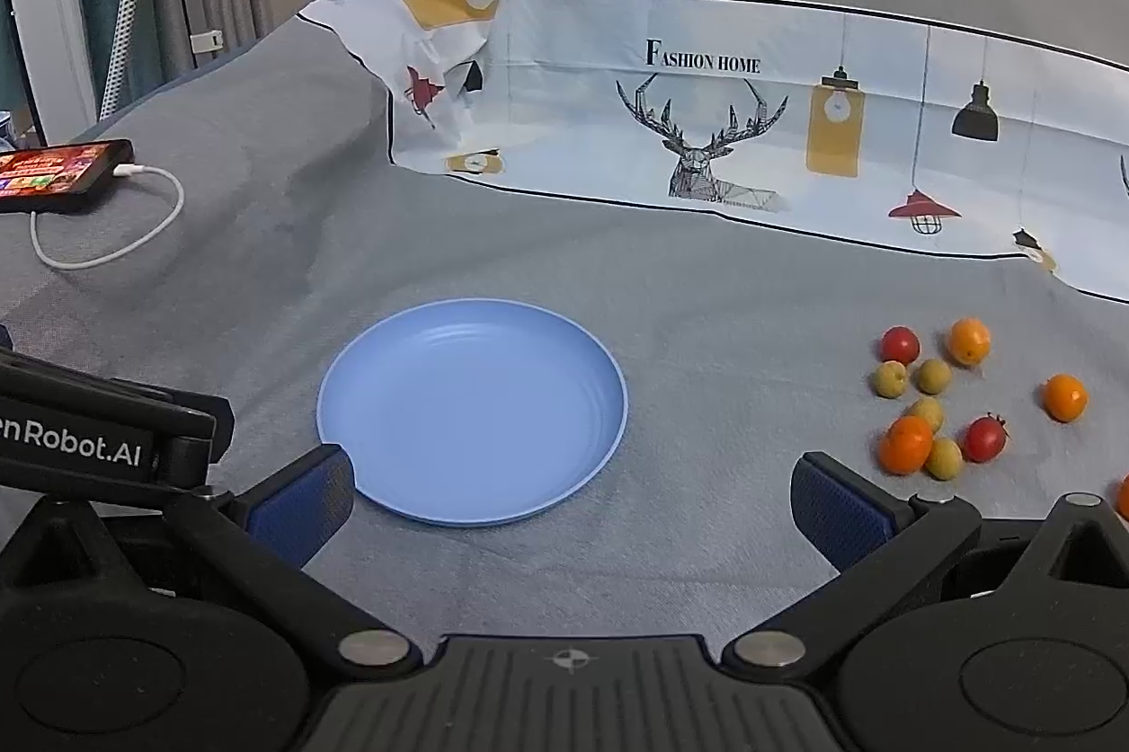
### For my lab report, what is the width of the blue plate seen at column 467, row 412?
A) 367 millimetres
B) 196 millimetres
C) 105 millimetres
B

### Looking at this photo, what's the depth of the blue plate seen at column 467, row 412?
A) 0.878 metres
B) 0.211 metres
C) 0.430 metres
C

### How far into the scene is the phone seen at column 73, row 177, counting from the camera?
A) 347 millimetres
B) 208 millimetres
A

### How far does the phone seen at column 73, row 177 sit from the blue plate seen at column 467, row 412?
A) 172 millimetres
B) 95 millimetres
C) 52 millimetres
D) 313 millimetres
D

